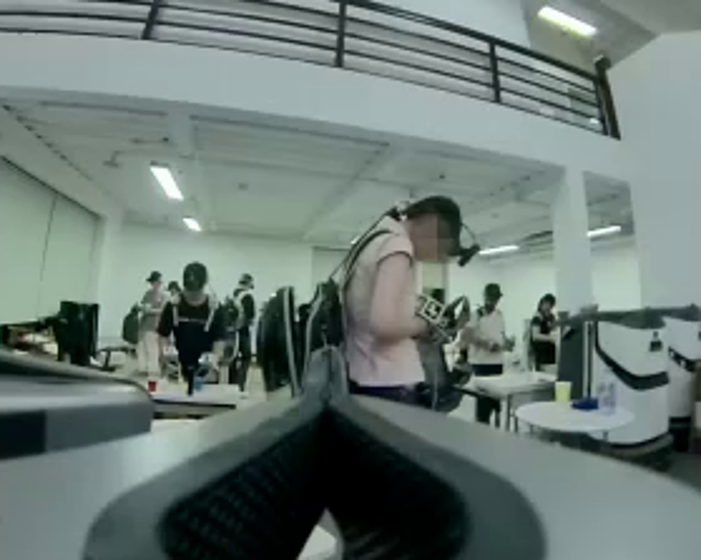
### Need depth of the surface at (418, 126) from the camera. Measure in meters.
2.68 metres

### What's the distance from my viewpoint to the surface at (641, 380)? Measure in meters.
2.20 metres

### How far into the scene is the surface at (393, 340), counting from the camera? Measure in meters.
1.10 metres

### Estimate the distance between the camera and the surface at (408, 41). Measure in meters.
2.84 metres

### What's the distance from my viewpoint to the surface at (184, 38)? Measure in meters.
2.33 metres

